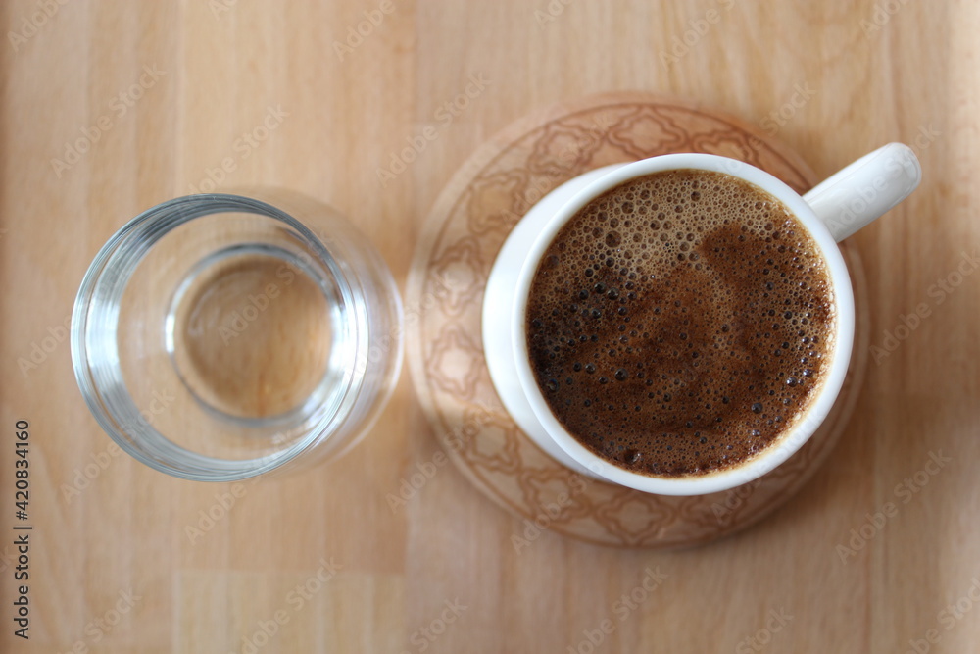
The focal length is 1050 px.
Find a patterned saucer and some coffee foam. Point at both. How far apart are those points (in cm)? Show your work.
Patterned saucer: pixel (461, 321), depth ≈ 23.3 cm
Coffee foam: pixel (679, 324), depth ≈ 20.3 cm
Difference in the image plane ≈ 4.3 cm
Depth difference = 23.3 − 20.3 = 3.0 cm
Total distance = √(difference in the image plane² + depth difference²) = √(4.3² + 3.0²) = 5.2 cm
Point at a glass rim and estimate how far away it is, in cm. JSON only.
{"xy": [112, 287], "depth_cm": 23.5}
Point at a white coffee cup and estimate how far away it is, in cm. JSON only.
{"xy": [571, 196], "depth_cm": 20.7}
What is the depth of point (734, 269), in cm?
20.4
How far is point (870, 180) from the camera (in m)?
0.192
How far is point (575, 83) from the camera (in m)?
0.242
